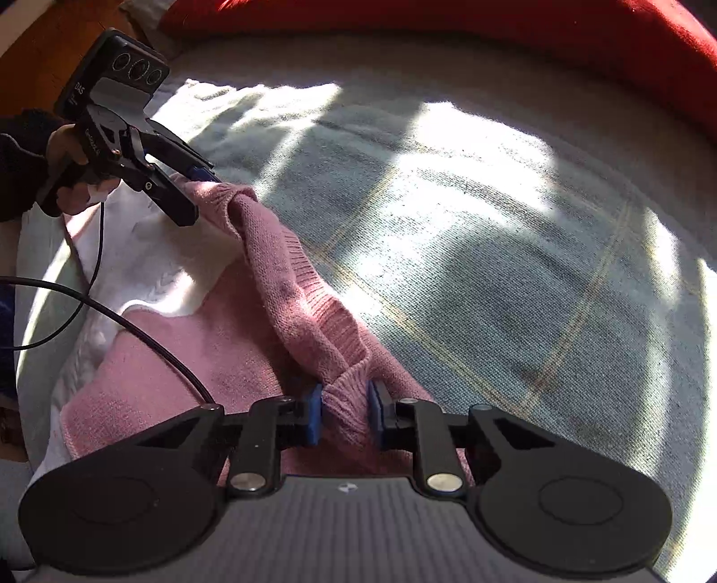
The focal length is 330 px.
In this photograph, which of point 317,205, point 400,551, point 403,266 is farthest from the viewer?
point 317,205

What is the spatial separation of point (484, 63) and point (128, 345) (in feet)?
1.371

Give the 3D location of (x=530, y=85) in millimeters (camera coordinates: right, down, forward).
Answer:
(180, -219, 237)

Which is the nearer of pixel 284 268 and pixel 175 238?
pixel 284 268

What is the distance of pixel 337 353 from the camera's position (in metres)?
0.143

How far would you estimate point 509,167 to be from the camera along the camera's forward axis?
207 millimetres

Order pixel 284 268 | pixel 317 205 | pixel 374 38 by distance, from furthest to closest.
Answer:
pixel 374 38
pixel 317 205
pixel 284 268

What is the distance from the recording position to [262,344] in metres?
0.178

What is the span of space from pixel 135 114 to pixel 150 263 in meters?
0.142

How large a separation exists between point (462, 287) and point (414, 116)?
0.578 ft

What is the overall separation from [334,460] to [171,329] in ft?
0.448

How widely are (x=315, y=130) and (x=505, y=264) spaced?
0.222m

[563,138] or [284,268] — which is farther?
[563,138]

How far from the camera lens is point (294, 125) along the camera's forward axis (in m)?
0.307

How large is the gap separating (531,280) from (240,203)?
186mm

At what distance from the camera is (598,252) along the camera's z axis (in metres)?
0.163

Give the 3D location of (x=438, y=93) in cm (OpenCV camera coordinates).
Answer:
(8.7, -20.7, 26.5)

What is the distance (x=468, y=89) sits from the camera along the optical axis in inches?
10.08

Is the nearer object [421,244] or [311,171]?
[421,244]

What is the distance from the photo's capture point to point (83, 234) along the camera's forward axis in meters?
0.375

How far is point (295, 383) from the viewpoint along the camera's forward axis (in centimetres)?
15.9

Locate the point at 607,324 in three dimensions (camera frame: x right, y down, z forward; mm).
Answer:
(148, 9, 147)

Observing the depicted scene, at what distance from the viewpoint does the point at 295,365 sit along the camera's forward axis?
0.535 feet
